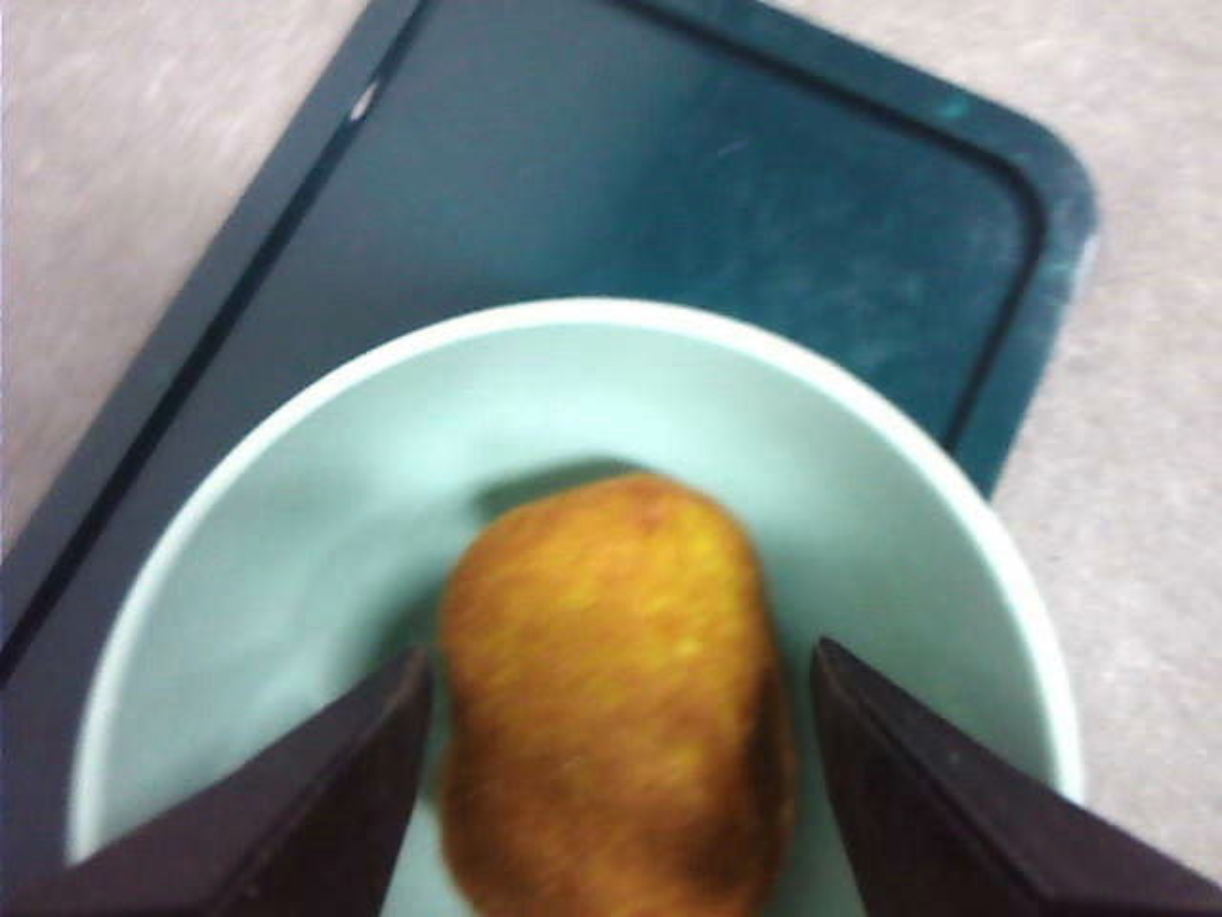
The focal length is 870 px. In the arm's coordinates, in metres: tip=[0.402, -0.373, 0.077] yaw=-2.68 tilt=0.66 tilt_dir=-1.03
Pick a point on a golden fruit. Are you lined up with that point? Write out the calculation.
Golden fruit: pixel (615, 698)
Where the gripper would land if it went straight down: (632, 668)
Error right in the image ~ -0.002 m
Error up in the image ~ -0.004 m
Image right, in the arm's axes = (cos(yaw), sin(yaw)) = (cos(-2.68), sin(-2.68)) = (-0.895, -0.445)
Image up, in the arm's axes = (-sin(yaw), cos(yaw)) = (0.445, -0.895)
Move = error right * image right + error up * image up = -0.002 * (-0.895, -0.445) + (-0.004) * (0.445, -0.895) = (0.000, 0.004) m
Target = tip + move = (0.402, -0.373) + (0.000, 0.004) = (0.402, -0.369) m
Distance to move = sqrt(0.000**2 + 0.004**2) = 0.004 m
Lined up (within 0.02 m)? 0.004 < 0.02, so yes
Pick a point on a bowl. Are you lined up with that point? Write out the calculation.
Bowl: pixel (308, 554)
Where the gripper would land if it went straight down: (632, 668)
Error right in the image ~ -0.051 m
Error up in the image ~ 0.019 m
Image right, in the arm's axes = (cos(yaw), sin(yaw)) = (cos(-2.68), sin(-2.68)) = (-0.895, -0.445)
Image up, in the arm's axes = (-sin(yaw), cos(yaw)) = (0.445, -0.895)
Move = error right * image right + error up * image up = -0.051 * (-0.895, -0.445) + 0.019 * (0.445, -0.895) = (0.054, 0.006) m
Target = tip + move = (0.402, -0.373) + (0.054, 0.006) = (0.456, -0.367) m
Distance to move = sqrt(0.054**2 + 0.006**2) = 0.054 m
Lined up (within 0.02 m)? 0.054 >= 0.02, so no
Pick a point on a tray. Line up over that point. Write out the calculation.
Tray: pixel (631, 172)
Where the gripper would land if it went straight down: (632, 668)
Error right in the image ~ -0.001 m
Error up in the image ~ 0.109 m
Image right, in the arm's axes = (cos(yaw), sin(yaw)) = (cos(-2.68), sin(-2.68)) = (-0.895, -0.445)
Image up, in the arm's axes = (-sin(yaw), cos(yaw)) = (0.445, -0.895)
Move = error right * image right + error up * image up = -0.001 * (-0.895, -0.445) + 0.109 * (0.445, -0.895) = (0.049, -0.097) m
Target = tip + move = (0.402, -0.373) + (0.049, -0.097) = (0.451, -0.470) m
Distance to move = sqrt(0.049**2 + (-0.097)**2) = 0.109 m
Lined up before moving (within 0.02 m)? 0.109 >= 0.02, so no
